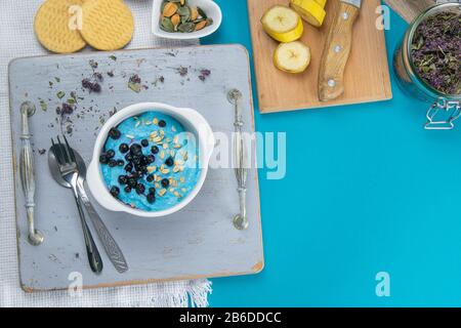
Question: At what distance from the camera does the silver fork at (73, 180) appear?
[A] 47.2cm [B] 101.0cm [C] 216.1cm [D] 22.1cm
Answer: B

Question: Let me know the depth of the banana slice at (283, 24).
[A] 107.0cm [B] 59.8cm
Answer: A

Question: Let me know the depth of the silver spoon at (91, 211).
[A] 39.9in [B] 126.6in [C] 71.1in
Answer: A

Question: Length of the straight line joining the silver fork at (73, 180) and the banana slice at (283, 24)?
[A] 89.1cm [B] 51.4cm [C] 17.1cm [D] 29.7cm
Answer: D

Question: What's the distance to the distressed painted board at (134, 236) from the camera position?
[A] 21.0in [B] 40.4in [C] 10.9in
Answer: B

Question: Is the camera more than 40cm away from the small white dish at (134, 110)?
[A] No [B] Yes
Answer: B

